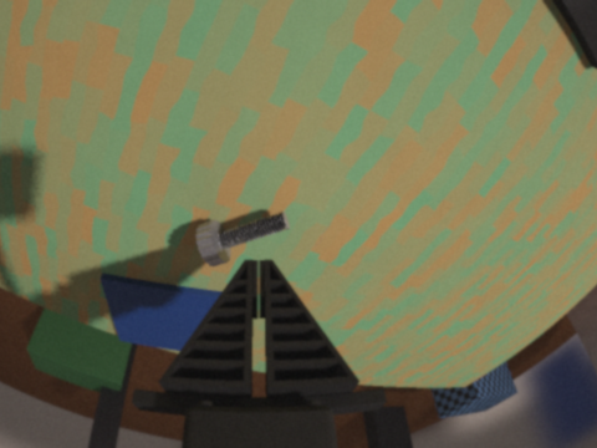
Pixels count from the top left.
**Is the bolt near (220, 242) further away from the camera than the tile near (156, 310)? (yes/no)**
No.

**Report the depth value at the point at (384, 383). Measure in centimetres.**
36 centimetres.

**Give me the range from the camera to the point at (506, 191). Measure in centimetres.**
17 centimetres.

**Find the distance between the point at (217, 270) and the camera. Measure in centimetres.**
19 centimetres.

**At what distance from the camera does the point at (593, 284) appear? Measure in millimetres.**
299 millimetres.

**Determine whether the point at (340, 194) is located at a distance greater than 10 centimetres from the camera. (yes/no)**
Yes.

